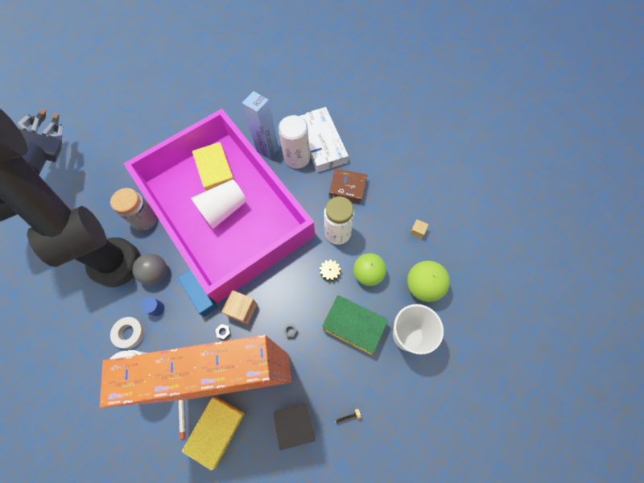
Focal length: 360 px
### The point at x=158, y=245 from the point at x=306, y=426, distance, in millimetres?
507

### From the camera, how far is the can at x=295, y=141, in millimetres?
796

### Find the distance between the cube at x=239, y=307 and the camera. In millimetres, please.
726

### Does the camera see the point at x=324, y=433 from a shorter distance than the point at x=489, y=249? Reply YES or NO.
YES

